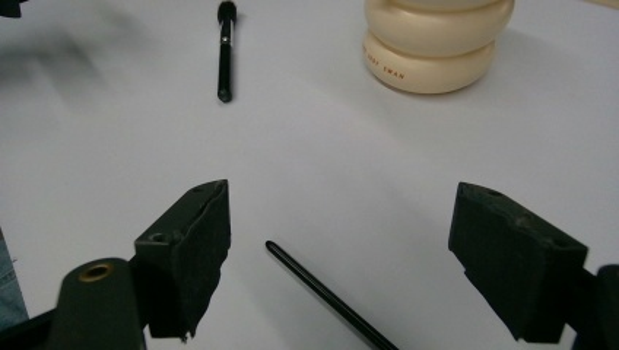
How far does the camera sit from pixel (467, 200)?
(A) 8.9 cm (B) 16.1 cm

(A)

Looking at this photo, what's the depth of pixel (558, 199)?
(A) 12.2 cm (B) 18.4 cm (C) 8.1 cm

(B)

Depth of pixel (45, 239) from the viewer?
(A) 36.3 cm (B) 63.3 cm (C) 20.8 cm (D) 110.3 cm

(C)

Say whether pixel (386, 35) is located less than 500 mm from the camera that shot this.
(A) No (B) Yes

(B)

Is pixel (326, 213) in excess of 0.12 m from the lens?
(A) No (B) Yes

(B)

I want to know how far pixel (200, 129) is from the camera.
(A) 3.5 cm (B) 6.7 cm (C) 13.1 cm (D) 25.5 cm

(D)

